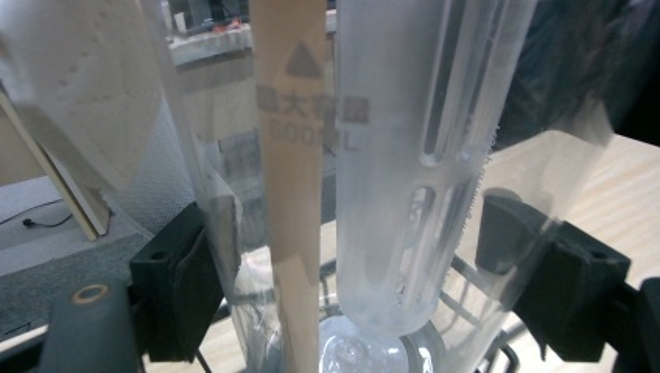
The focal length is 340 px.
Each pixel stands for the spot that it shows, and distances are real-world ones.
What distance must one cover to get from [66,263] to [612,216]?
1711 mm

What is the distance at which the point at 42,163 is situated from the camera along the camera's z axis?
1188 mm

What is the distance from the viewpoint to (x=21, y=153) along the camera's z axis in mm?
1145

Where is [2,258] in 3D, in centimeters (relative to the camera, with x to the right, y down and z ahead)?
(-135.6, 29.8, 139.1)

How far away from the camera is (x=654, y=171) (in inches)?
17.21

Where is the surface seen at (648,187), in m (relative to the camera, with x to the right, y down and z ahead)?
(0.390, 0.001, 0.411)

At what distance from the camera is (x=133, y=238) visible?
1.456 metres

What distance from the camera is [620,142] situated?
50.7cm

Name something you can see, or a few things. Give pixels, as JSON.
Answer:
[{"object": "inner slotted tube", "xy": [425, 140]}, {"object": "jug wall", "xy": [374, 156]}]

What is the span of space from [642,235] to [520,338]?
7.96 inches

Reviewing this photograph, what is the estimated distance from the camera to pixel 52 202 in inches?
67.88

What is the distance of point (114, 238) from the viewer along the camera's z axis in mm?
1461

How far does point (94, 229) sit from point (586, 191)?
1712 mm

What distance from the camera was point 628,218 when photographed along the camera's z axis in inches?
14.53
